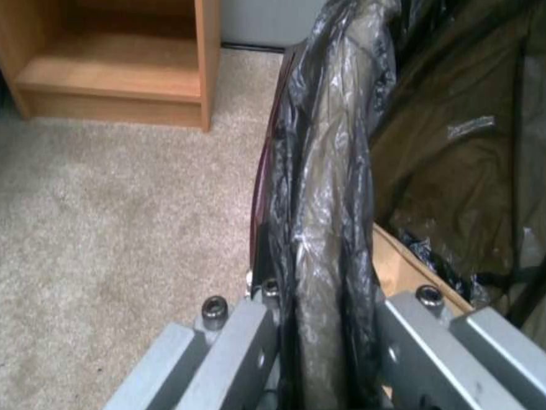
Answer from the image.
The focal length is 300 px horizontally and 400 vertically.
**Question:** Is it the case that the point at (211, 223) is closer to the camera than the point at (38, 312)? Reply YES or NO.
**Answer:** NO

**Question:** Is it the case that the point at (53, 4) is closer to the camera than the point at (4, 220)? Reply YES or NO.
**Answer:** NO

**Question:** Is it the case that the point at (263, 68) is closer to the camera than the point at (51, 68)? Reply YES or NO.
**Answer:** NO

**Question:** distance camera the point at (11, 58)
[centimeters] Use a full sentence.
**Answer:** The distance from the camera to the point at (11, 58) is 59.9 centimeters.

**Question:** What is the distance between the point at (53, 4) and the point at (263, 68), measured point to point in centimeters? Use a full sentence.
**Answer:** The point at (53, 4) and the point at (263, 68) are 51.5 centimeters apart.

